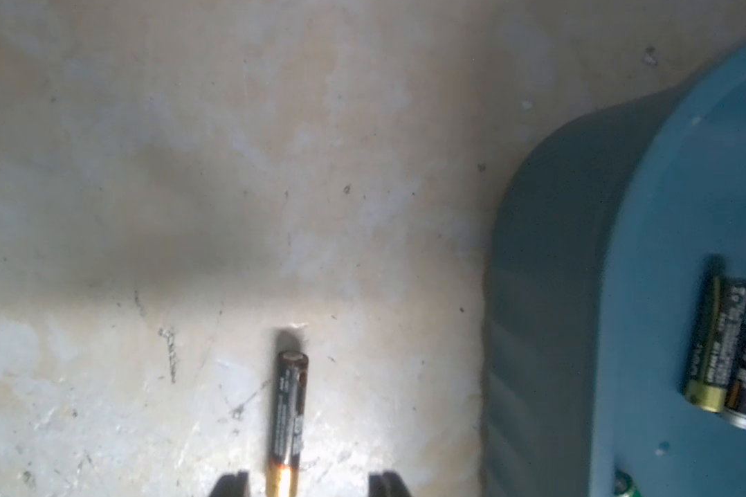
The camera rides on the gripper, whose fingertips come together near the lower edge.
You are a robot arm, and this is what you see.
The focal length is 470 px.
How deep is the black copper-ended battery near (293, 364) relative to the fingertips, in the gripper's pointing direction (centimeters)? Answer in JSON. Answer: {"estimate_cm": 4.5}
